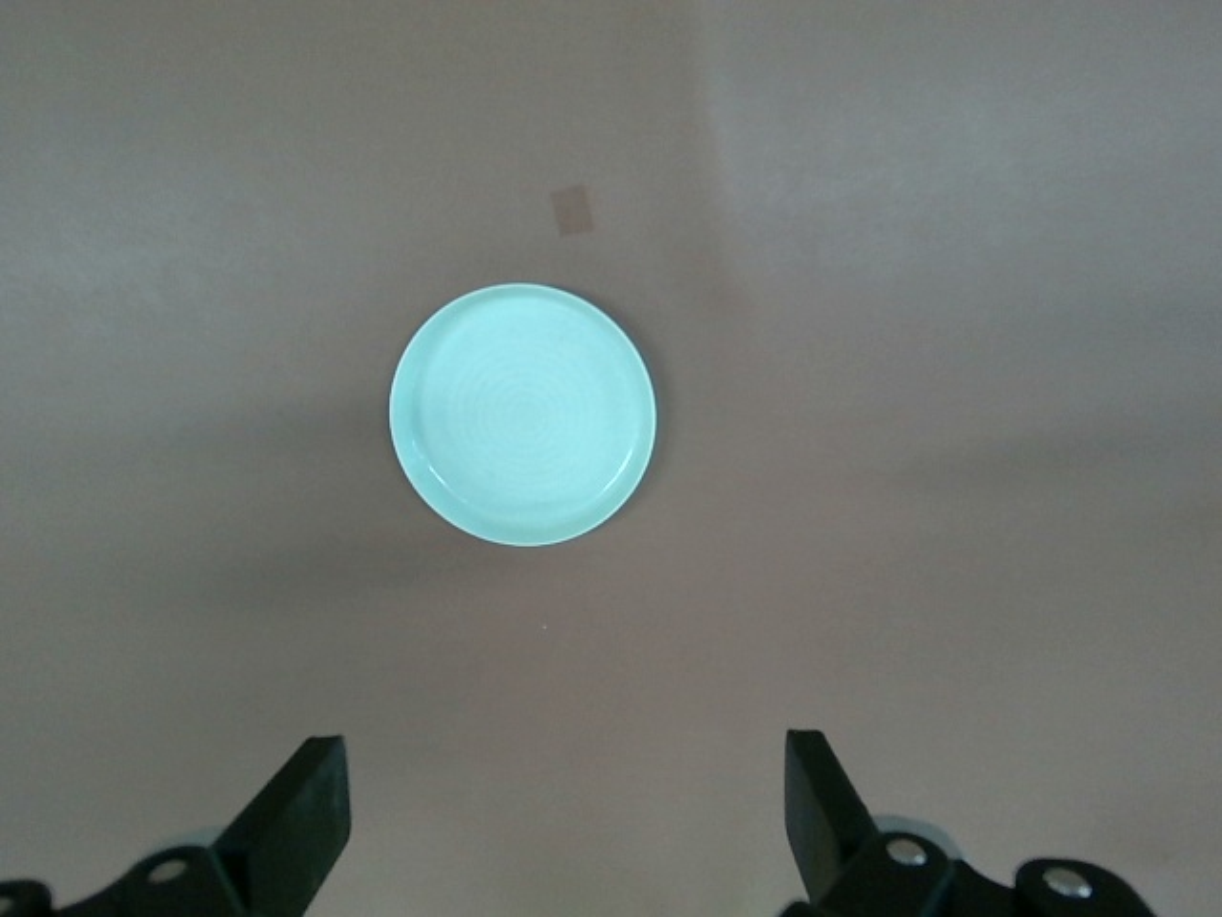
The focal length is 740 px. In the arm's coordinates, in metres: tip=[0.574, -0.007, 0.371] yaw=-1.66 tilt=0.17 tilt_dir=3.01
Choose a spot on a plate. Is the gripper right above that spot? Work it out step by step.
Plate: at (524, 411)
Where the gripper would land: (605, 418)
Gap right in the picture ≈ -0.057 m
Gap up in the picture ≈ 0.006 m
Picture right, in the arm's axes = (cos(yaw), sin(yaw)) = (cos(-1.66), sin(-1.66)) = (-0.089, -0.996)
Picture up, in the arm's axes = (-sin(yaw), cos(yaw)) = (0.996, -0.089)
Move = gap right × picture right + gap up × picture up = -0.057 × (-0.089, -0.996) + 0.006 × (0.996, -0.089) = (0.011, 0.056) m
Target = tip + move = (0.574, -0.007) + (0.011, 0.056) = (0.585, 0.049) m
Length of the move = √(0.011² + 0.056²) = 0.057 m
Lined up (within 0.02 m)? 0.057 ≥ 0.02, so no
